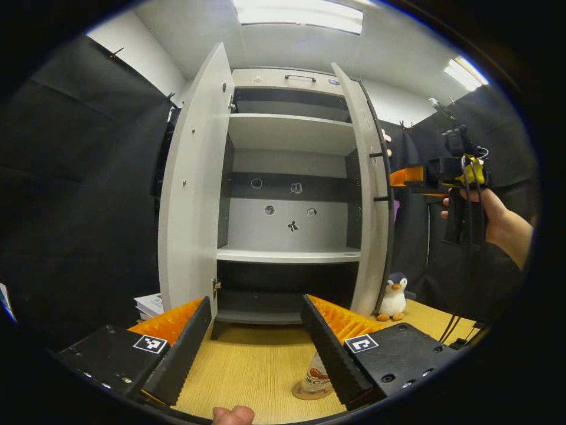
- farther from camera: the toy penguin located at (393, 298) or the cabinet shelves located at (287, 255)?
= toy penguin
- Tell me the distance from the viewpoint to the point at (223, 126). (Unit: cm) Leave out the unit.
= 40.4
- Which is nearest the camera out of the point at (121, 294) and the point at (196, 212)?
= point at (196, 212)
